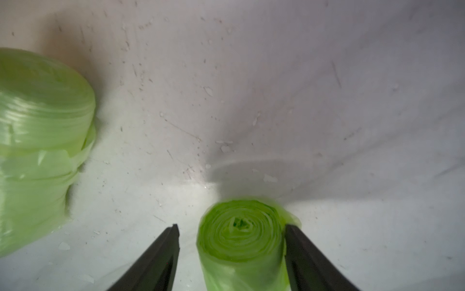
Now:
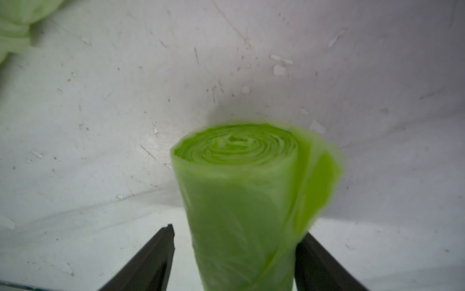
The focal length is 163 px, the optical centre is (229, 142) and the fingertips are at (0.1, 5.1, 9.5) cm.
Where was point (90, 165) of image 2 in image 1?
[127, 234]
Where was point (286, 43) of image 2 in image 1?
[223, 131]
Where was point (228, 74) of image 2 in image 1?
[193, 159]
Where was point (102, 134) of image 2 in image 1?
[129, 213]
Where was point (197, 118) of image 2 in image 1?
[183, 191]
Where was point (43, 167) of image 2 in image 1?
[101, 239]
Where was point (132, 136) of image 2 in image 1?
[147, 211]
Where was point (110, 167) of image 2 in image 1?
[139, 232]
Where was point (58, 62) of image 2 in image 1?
[95, 177]
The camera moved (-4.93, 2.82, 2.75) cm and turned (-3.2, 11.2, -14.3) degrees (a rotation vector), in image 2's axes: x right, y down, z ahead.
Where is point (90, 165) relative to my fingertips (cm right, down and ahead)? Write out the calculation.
Same point in image 1: (127, 234)
Lens distortion: small, but non-square pixels can throw off triangulation
Depth ≈ 10.6 cm
Right of the camera = (x - centre x) * depth / focal length = (90 - 229) * 10.6 / 163 = -9.0 cm
Down from the camera = (y - centre y) * depth / focal length = (165 - 142) * 10.6 / 163 = 1.5 cm
Offset = (right, down, depth) - fingertips = (-9.0, 1.5, 10.6) - (0.1, 5.1, 9.5) = (-9.1, -3.6, 1.1) cm
Between the fingers? no
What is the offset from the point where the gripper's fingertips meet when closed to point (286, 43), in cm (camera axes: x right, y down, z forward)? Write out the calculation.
Same point in image 1: (223, 131)
Lens distortion: small
With the camera's turn undone = (223, 131) rotated by (3.2, -11.2, 14.3) degrees = (195, 116)
Parallax in x = 195 - 286 = -91 px
Pixels from centre = 195 - 229 = -34 px
Depth = (focal length * move right - pixels from centre * move ahead) / parallax = (163 * (-4.93) - (-34) * 2.75) / (-91) = (-803.59 - (-93.5)) / (-91) = -710.09 / (-91) = 7.8 cm
Right of the camera ≈ 2.7 cm
Down from the camera ≈ -4.4 cm
Offset = (right, down, depth) - fingertips = (2.7, -4.4, 7.8) - (0.1, 5.1, 9.5) = (2.6, -9.5, -1.7) cm
Between the fingers? no
